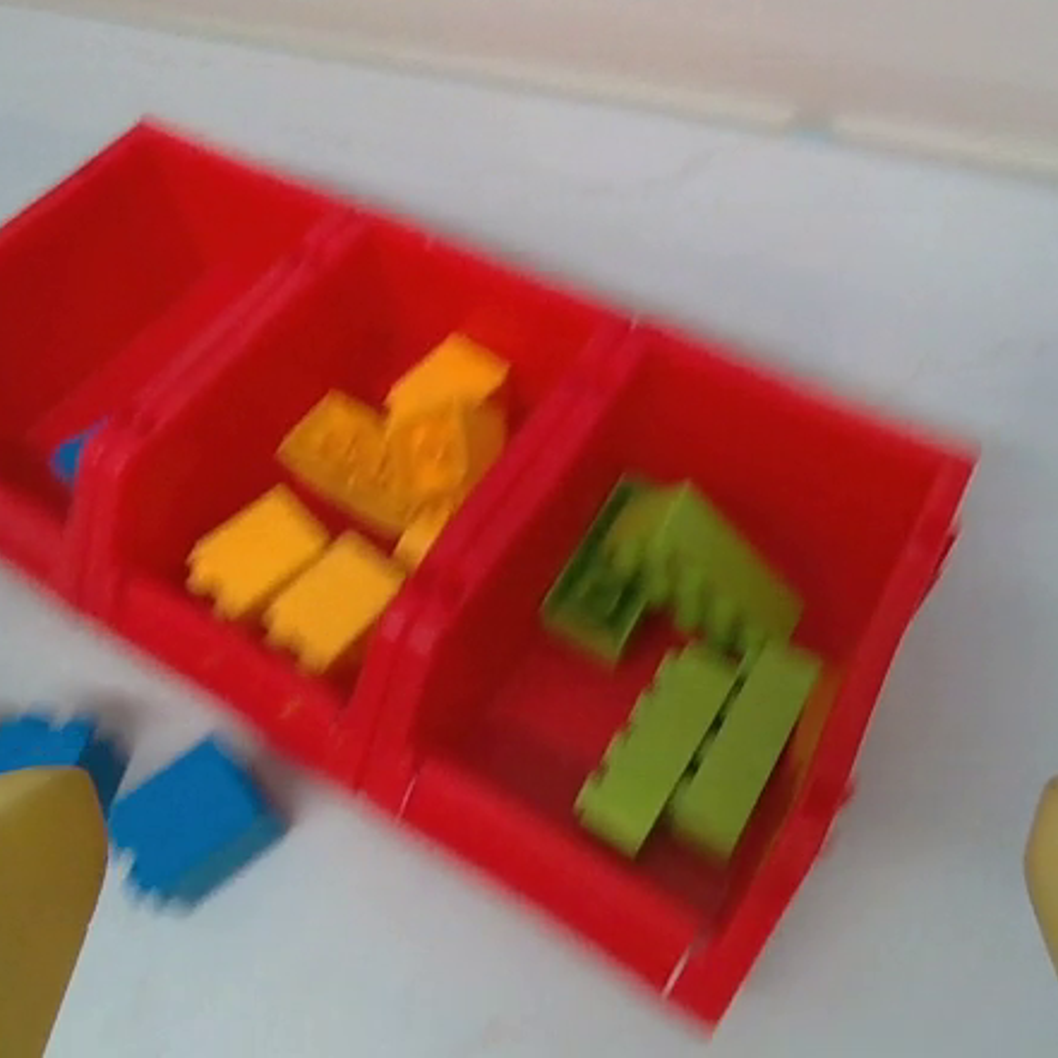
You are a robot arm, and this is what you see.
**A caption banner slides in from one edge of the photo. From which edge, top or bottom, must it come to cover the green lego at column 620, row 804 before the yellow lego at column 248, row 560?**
bottom

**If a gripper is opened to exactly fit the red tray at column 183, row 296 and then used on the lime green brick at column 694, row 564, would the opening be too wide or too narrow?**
too wide

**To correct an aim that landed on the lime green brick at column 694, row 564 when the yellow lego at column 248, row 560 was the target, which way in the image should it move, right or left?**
left

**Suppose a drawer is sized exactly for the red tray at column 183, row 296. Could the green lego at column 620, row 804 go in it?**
yes

